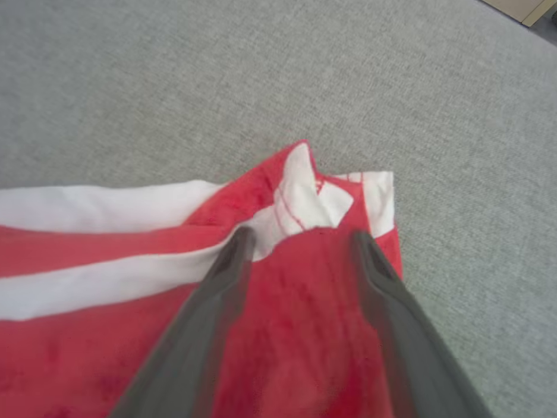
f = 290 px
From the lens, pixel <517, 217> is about 12 centimeters away.
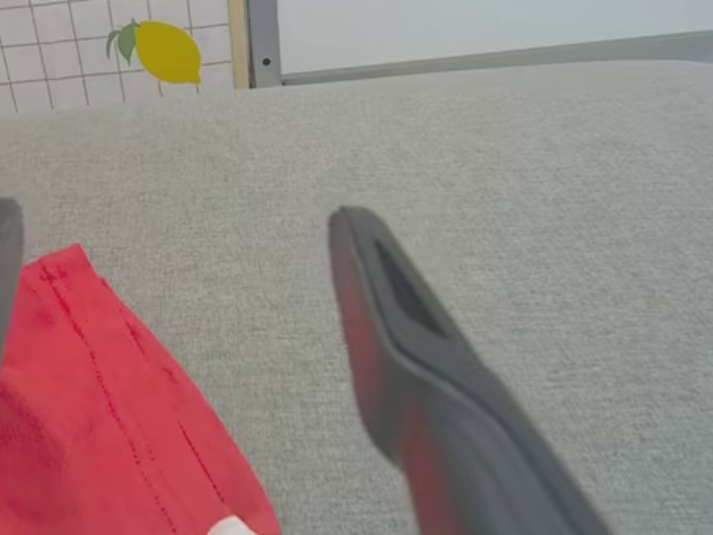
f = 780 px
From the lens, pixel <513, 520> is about 8 centimeters away.
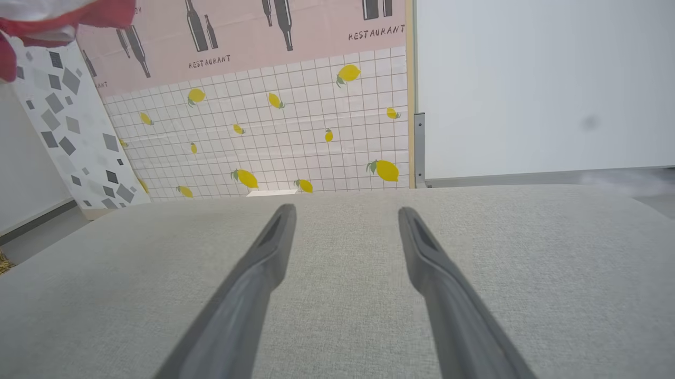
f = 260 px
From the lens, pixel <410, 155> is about 93 centimeters away.
